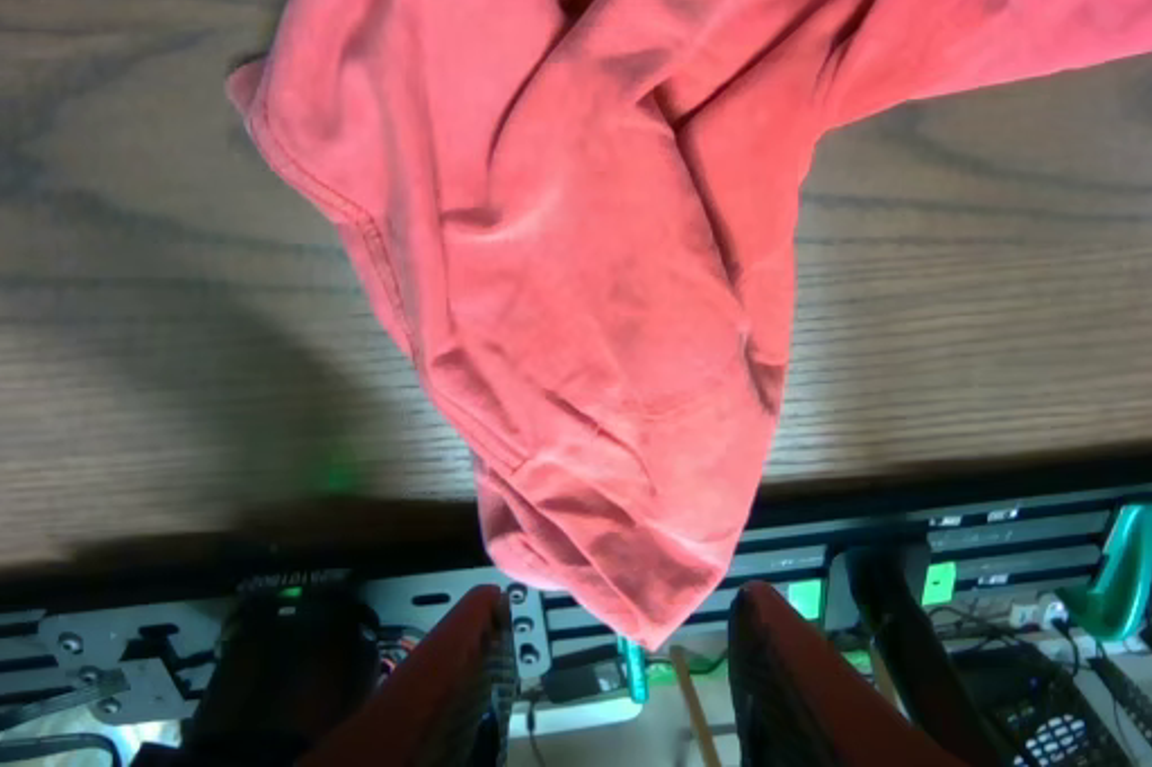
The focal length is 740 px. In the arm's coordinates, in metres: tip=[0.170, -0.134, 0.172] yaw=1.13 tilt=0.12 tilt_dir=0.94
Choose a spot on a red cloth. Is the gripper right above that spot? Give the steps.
Red cloth: at (544, 116)
Going straight down, the gripper lands at: (564, 234)
Gap right in the image ~ -0.005 m
Gap up in the image ~ 0.038 m
Image right, in the arm's axes = (cos(yaw), sin(yaw)) = (cos(1.13), sin(1.13)) = (0.427, 0.904)
Image up, in the arm's axes = (-sin(yaw), cos(yaw)) = (-0.904, 0.427)
Move = gap right * image right + gap up * image up = -0.005 * (0.427, 0.904) + 0.038 * (-0.904, 0.427) = (-0.036, 0.012) m
Goal = tip + move = (0.170, -0.134) + (-0.036, 0.012) = (0.134, -0.122) m
Length of the move = sqrt((-0.036)**2 + 0.012**2) = 0.038 m
Lined up (within 0.02 m)? 0.038 >= 0.02, so no
